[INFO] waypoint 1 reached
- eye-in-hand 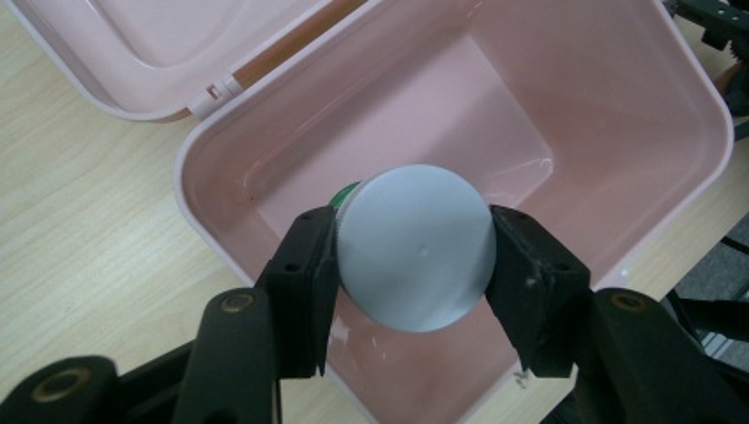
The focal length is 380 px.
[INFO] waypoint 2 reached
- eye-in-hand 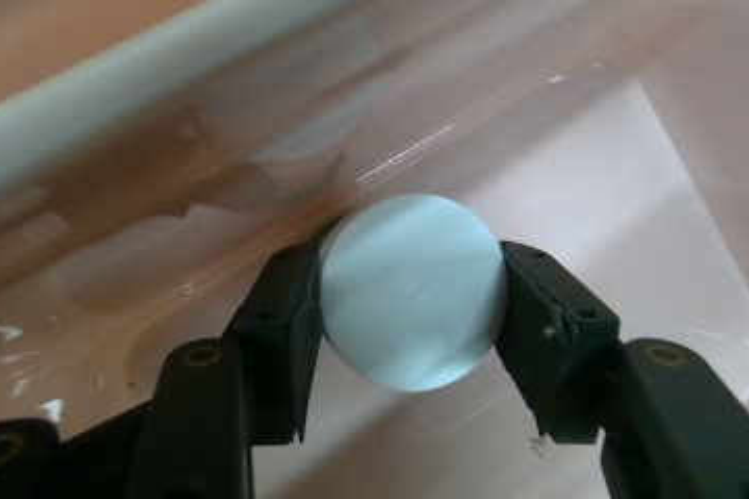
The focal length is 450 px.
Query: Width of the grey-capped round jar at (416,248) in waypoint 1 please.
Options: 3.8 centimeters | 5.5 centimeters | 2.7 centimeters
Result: 3.8 centimeters
